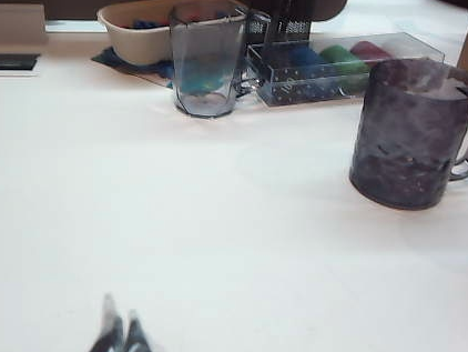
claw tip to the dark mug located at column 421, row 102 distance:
321 mm
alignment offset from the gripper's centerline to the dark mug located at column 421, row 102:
179 mm to the right and 87 mm down
